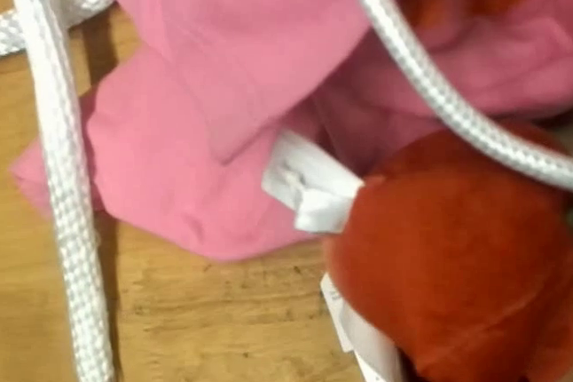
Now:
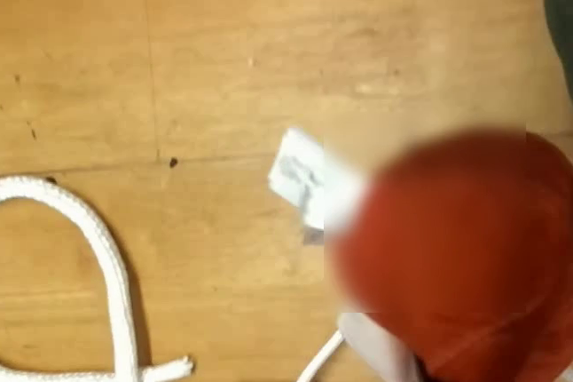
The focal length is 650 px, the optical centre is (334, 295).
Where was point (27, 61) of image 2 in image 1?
out of view
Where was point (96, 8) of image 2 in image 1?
out of view
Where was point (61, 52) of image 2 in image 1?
out of view
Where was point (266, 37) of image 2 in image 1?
out of view
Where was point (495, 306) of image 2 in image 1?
moved
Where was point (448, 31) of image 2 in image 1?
out of view
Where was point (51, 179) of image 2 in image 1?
out of view
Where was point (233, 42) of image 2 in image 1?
out of view
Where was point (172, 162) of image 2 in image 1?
out of view
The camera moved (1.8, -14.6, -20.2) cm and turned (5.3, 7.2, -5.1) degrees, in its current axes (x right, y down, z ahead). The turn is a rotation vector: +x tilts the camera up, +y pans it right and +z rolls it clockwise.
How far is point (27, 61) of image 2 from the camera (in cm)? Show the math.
In image 1: out of view, so can't triangulate
Estimated depth ≈ 42.5 cm
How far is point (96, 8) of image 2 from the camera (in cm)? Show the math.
In image 1: out of view, so can't triangulate
Estimated depth ≈ 40.8 cm
